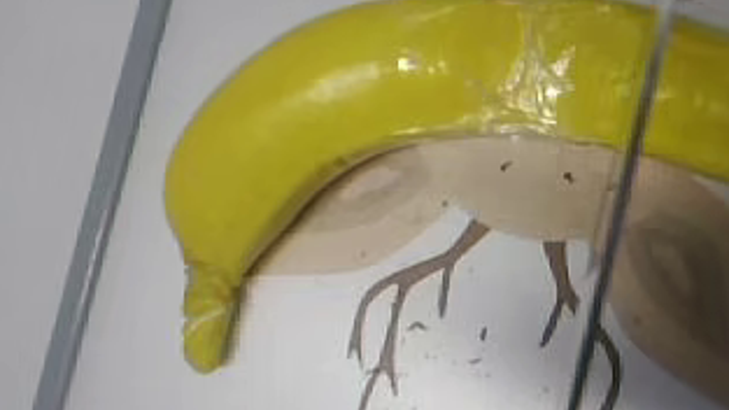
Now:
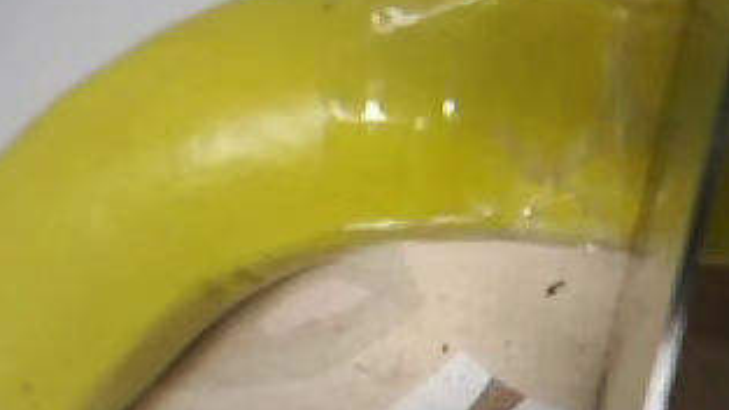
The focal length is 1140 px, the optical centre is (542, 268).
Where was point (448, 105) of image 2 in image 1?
[442, 65]
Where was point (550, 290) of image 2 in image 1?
[503, 166]
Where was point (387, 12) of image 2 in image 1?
[411, 19]
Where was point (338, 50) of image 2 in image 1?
[387, 39]
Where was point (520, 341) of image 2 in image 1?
[487, 196]
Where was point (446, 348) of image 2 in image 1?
[445, 203]
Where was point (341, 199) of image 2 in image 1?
[391, 115]
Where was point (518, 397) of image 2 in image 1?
[486, 228]
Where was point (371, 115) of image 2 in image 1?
[405, 71]
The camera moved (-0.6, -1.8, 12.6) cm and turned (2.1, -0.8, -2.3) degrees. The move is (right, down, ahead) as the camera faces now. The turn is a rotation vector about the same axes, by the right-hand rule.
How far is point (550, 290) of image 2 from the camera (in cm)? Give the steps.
Match in image 1: (503, 166)
Lens distortion: small
Corrected for the turn = (503, 166) rotated by (-2.1, 0.8, 2.3) degrees = (522, 207)
Shift in y = 207 - 290 = -83 px
Pixels from centre = 207 - 268 = -61 px
Depth = (focal length · move down - pixels from centre · move ahead) / shift = (1140 · (-1.8) - (-61) · 12.6) / (-83) = (-2052 - (-768.6)) / (-83) = -1283.4 / (-83) = 15.5 cm
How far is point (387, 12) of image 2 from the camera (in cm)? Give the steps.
Match in image 1: (411, 19)
Lens distortion: small
Corrected for the turn = (411, 19) rotated by (-2.1, 0.8, 2.3) degrees = (437, 58)
Shift in x = 437 - 387 = 50 px
Pixels from centre = 437 - 542 = -105 px
Depth = (focal length · move right - pixels from centre · move ahead) / shift = (1140 · (-0.6) - (-105) · 12.6) / 50 = (-684 - (-1323)) / 50 = 639 / 50 = 12.8 cm
